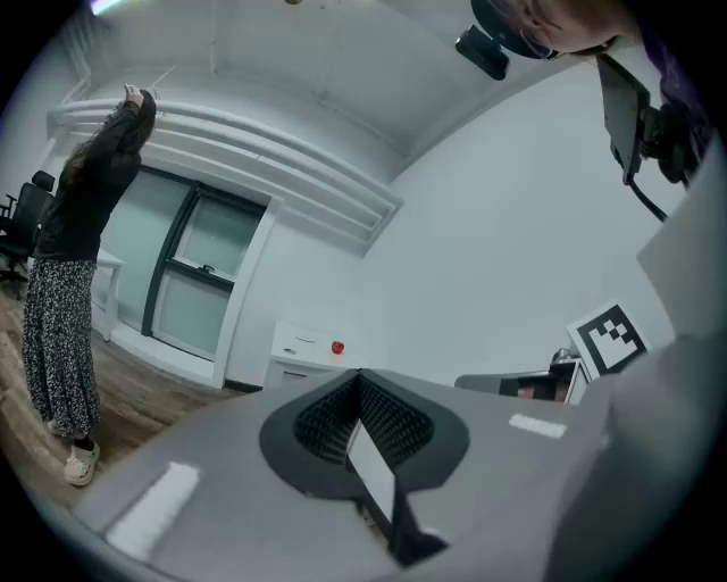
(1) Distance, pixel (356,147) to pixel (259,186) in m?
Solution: 1.21 m
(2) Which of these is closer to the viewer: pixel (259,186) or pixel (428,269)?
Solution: pixel (428,269)
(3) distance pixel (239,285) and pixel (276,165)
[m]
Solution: 1.11 m
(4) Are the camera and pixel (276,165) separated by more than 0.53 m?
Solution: yes
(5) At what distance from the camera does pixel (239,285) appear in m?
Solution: 1.25 m
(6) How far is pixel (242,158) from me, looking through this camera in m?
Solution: 1.16 m
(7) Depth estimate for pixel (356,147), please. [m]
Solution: 1.70 m
